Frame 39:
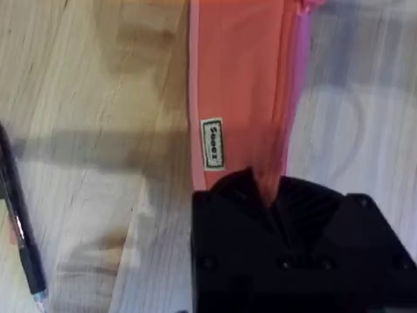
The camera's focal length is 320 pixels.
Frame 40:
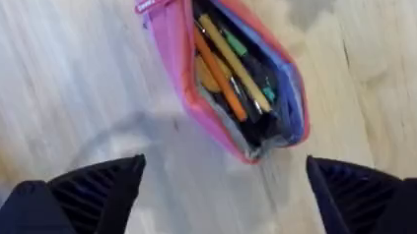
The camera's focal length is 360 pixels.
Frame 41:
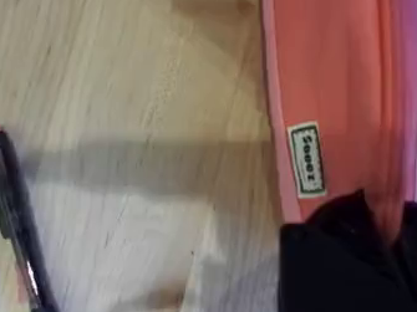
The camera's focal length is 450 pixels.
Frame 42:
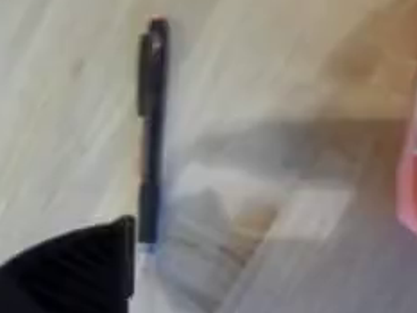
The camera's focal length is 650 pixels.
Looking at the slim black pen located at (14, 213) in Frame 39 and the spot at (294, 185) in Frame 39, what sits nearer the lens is the spot at (294, 185) in Frame 39.
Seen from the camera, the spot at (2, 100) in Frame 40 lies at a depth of 38.1 centimetres.
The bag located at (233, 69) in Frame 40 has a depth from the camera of 36.3 centimetres.
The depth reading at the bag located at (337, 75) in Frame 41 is 19.5 centimetres.
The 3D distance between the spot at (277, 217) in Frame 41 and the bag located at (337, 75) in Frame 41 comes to 9.6 centimetres.
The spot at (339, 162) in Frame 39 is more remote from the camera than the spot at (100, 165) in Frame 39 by 4.9 centimetres.
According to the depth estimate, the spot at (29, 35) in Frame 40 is 37.8 centimetres from the camera.
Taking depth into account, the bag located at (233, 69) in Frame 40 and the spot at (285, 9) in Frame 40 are 10.1 centimetres apart.
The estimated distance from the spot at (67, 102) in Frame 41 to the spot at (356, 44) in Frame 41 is 15.8 centimetres.
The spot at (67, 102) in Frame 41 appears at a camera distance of 26.2 centimetres.
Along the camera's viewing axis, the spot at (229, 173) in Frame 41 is 25.9 centimetres out.
